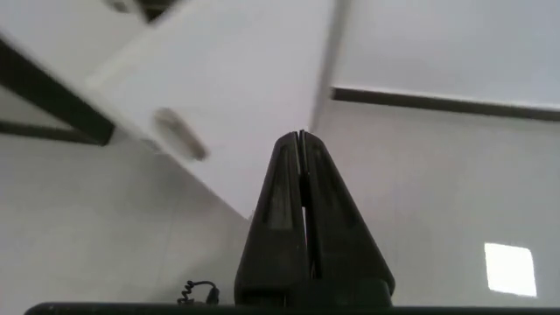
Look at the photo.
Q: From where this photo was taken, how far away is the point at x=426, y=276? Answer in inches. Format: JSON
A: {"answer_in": 33.2}
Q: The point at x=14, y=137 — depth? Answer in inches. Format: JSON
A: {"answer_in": 43.0}
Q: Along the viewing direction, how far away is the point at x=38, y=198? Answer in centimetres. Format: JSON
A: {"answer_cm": 101.0}
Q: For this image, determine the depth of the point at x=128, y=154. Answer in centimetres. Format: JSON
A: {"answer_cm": 103.5}
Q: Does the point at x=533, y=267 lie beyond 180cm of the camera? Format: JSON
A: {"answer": false}
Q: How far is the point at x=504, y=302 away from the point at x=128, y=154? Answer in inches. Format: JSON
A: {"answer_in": 50.9}
